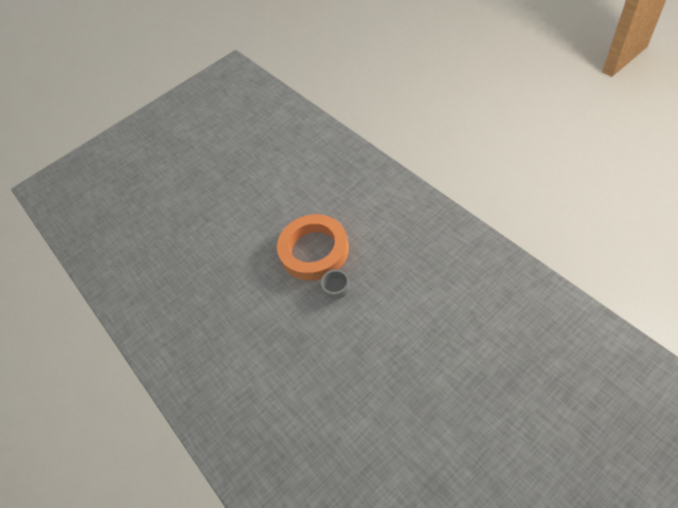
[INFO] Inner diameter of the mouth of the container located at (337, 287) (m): 0.037
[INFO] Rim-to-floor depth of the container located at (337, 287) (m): 0.018
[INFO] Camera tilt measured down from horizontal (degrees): 56
